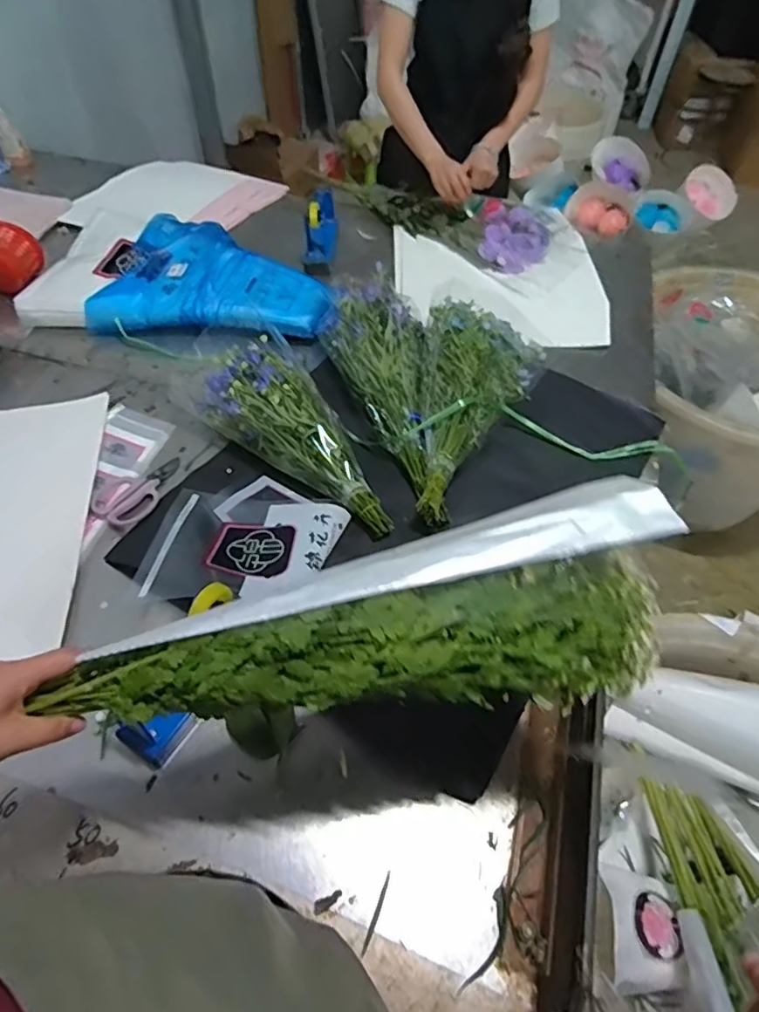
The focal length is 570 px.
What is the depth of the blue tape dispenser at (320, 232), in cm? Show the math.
Opposite edges: (324, 189), (320, 276)
Real span ≈ 20.3 cm
Span in the image = √((324 - 320)² + (276 - 189)²) = 87 px
Distance = focal length · real span / span in the image = 570 · 20.3 / 87 = 133.0 cm
